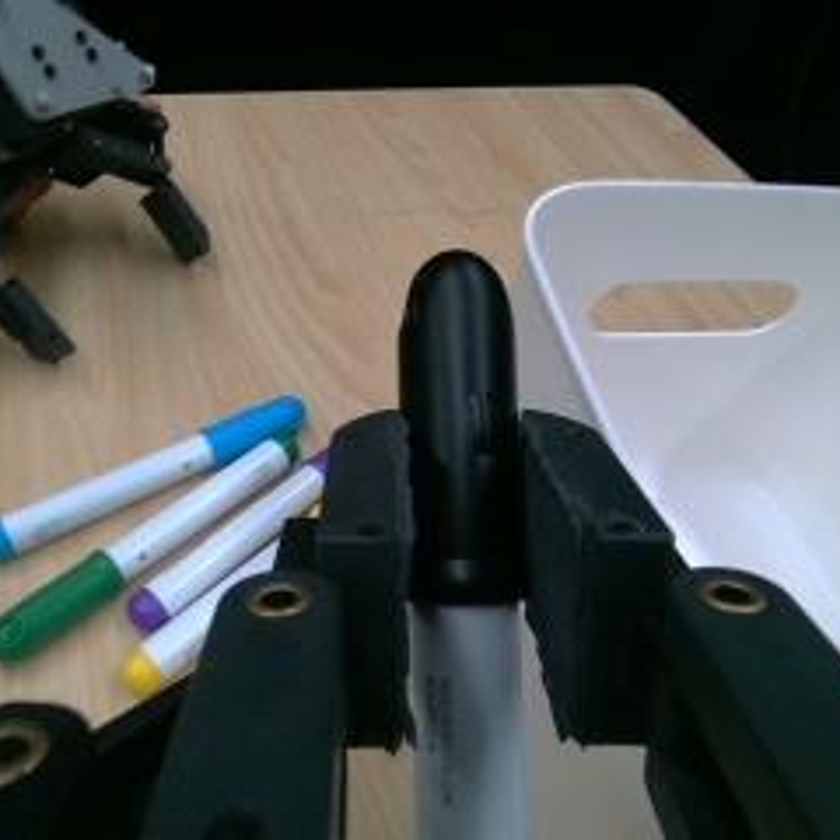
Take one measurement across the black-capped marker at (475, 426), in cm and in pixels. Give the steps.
True size: about 1.4 cm
Opposite edges: (412, 430), (517, 424)
Apparent size = sqrt((517 - 412)^2 + (430 - 424)^2) = 105 px
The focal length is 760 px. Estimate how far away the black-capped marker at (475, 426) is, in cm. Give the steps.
Depth = focal length * true size / apparent size = 760 * 1.4 / 105 = 10.1 cm
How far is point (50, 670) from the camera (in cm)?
25.5
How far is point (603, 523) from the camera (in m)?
0.07
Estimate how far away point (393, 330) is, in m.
0.39
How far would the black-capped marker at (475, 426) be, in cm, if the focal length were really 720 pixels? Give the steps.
Depth = focal length * true size / apparent size = 720 * 1.4 / 105 = 9.6 cm
